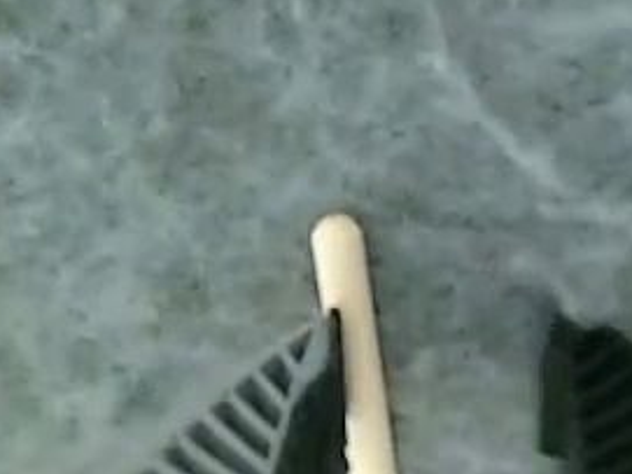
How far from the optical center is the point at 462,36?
0.113 m

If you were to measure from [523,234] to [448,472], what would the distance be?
0.104 ft

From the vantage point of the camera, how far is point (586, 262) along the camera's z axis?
0.383 feet

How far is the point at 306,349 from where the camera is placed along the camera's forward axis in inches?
4.72

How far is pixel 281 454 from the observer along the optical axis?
0.344 feet

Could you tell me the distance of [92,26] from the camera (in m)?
0.121

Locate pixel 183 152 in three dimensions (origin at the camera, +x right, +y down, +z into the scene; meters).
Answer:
(-0.015, -0.010, 0.124)

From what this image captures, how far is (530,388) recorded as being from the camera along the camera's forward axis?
12.3 centimetres

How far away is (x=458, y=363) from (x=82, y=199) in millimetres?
48

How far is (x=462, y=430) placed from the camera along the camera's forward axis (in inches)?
4.97

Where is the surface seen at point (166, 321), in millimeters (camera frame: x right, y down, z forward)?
(-18, 10, 130)

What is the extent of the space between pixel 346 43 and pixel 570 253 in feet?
0.113

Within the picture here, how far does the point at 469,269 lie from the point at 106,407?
0.161 feet

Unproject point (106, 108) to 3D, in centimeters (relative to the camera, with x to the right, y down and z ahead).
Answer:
(-2.4, -1.5, 12.4)

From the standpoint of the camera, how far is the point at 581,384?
0.362 feet

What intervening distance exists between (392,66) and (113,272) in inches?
1.65

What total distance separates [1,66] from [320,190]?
0.039 meters

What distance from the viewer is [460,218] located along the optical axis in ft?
0.390
